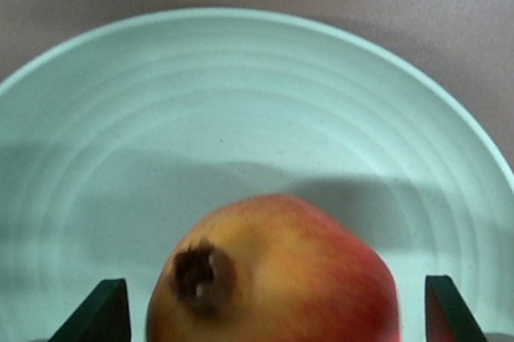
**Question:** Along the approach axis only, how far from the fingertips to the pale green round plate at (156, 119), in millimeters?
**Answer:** Around 25 millimeters.

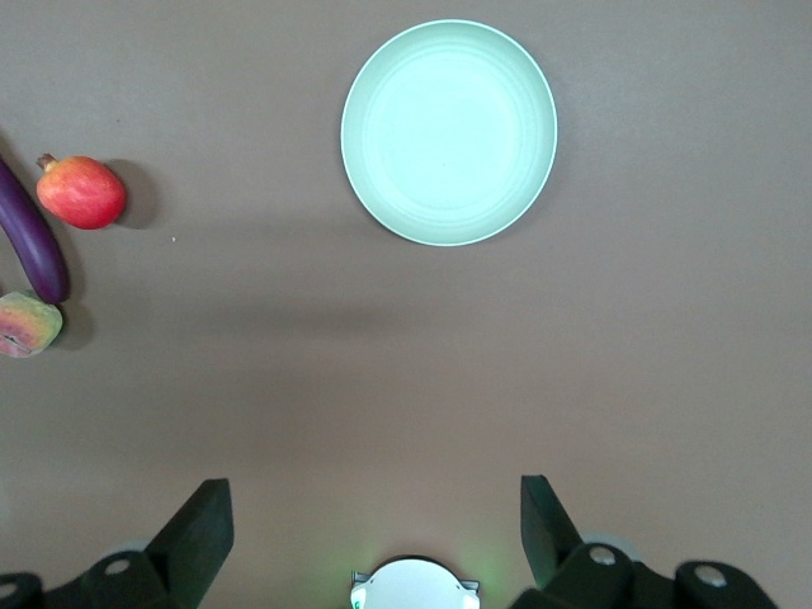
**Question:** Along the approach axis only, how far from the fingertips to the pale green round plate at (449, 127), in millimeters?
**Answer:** Around 387 millimeters.

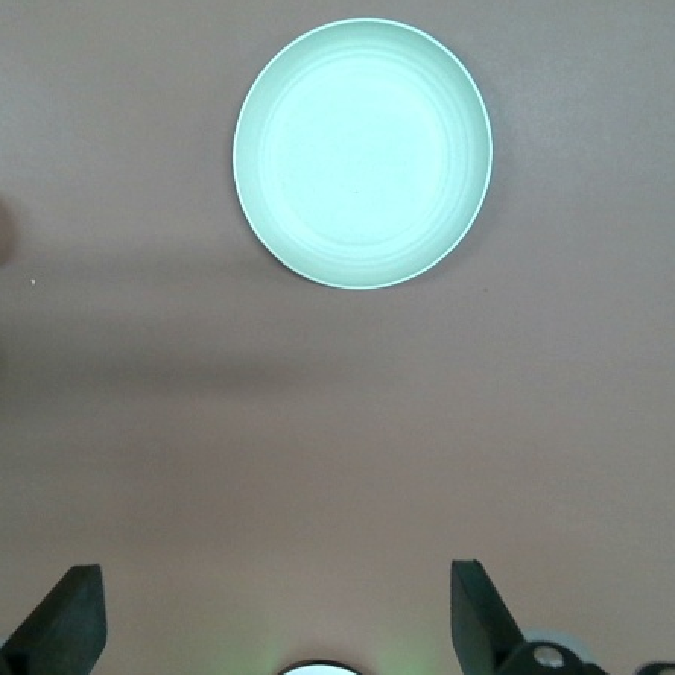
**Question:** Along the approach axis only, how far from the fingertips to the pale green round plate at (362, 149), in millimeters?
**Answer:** Around 387 millimeters.

